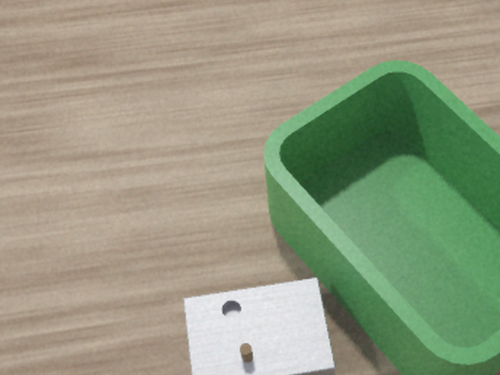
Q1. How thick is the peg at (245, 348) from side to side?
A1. About 0.6 cm.

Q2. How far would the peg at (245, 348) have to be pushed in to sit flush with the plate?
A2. About 1.3 cm.

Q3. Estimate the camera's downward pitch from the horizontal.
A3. About 58°.

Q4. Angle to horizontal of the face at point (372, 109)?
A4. About 90°.

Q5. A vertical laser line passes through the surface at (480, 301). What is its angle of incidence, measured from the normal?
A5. About 0°.

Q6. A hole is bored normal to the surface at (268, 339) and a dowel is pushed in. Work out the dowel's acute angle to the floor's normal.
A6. About 0°.

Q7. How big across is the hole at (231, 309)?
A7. About 1.0 cm.

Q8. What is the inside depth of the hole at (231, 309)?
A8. About 0.7 cm.

